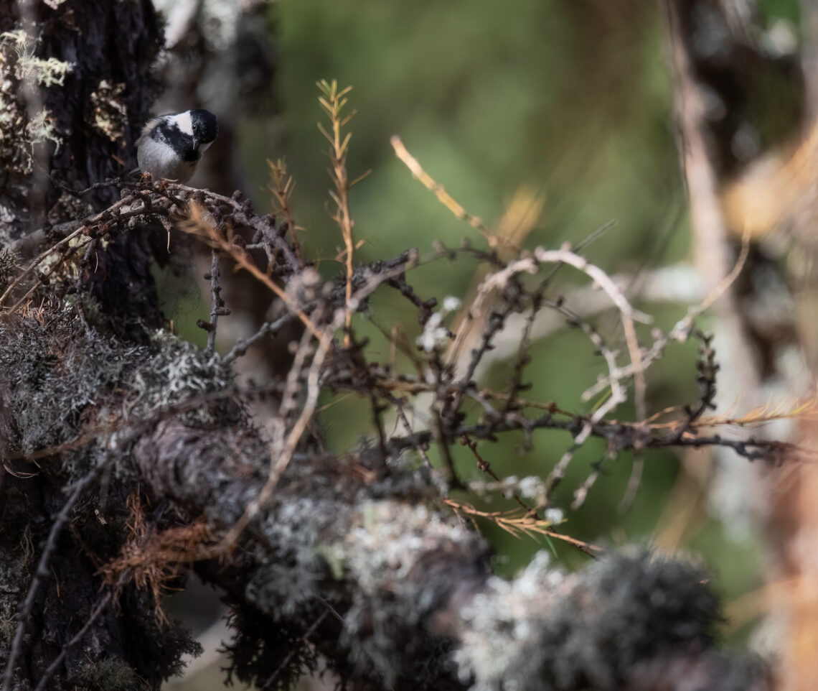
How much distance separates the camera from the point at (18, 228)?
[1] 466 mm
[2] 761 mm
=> [2]
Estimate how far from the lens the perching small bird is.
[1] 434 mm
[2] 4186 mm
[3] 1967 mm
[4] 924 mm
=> [4]
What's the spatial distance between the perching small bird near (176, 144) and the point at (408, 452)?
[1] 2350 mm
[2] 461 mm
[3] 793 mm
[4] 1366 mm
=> [2]
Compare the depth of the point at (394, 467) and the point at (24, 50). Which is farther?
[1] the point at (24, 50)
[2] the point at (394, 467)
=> [1]
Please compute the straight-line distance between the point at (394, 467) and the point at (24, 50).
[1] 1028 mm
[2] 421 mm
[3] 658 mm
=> [2]
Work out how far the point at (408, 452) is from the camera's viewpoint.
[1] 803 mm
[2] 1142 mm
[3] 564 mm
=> [3]
